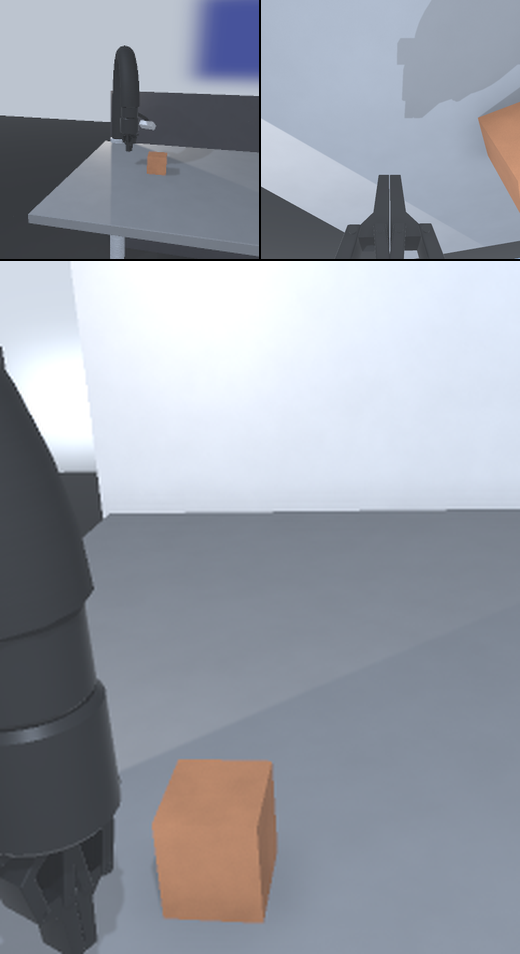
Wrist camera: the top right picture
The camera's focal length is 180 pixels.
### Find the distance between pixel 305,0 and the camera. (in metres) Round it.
It's about 0.11 metres away.

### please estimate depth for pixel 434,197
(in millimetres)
Depth: 267 millimetres.

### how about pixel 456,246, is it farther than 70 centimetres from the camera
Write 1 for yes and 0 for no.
0

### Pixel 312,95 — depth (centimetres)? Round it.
Depth: 15 centimetres.

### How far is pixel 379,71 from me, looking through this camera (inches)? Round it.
6 inches.

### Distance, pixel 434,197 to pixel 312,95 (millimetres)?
I get 218 millimetres.

